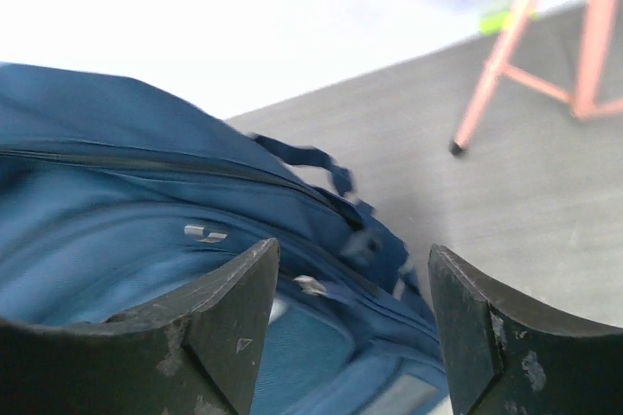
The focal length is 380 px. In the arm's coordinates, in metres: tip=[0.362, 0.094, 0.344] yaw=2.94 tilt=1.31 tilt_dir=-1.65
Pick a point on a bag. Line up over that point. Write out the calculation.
Bag: pixel (138, 192)
Spot straight below the gripper: (478, 325)
Offset right in the picture ≈ -0.099 m
Offset up in the picture ≈ 0.033 m
Picture right, in the arm's axes = (cos(yaw), sin(yaw)) = (cos(2.94), sin(2.94)) = (-0.980, 0.200)
Picture up, in the arm's axes = (-sin(yaw), cos(yaw)) = (-0.200, -0.980)
Move = offset right × picture right + offset up × picture up = -0.099 × (-0.980, 0.200) + 0.033 × (-0.200, -0.980) = (0.090, -0.052) m
Goal = tip + move = (0.362, 0.094) + (0.090, -0.052) = (0.452, 0.042) m
Distance to move = √(0.090² + (-0.052)²) = 0.104 m
Lined up already (within 0.02 m)? 0.104 ≥ 0.02, so no
